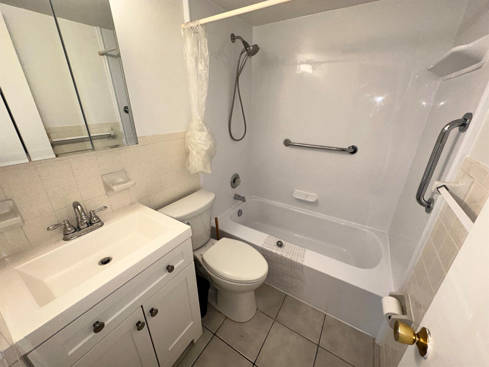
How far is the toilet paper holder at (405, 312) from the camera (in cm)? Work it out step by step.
Edge pixels: (392, 292), (392, 328)
Physical span ≈ 18.1 cm
Span in the image = 328 − 292 = 36 px
Focal length ≈ 200 px
Distance from the camera = focal length × physical span / span in the image = 200 × 18.1 / 36 = 100.6 cm
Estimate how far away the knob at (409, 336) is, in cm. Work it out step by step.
Edge pixels: (393, 333), (429, 343)
Physical span ≈ 9.1 cm
Span in the image = √((429 − 393)² + (343 − 333)²) = 37 px
Distance from the camera = focal length × physical span / span in the image = 200 × 9.1 / 37 = 49.2 cm
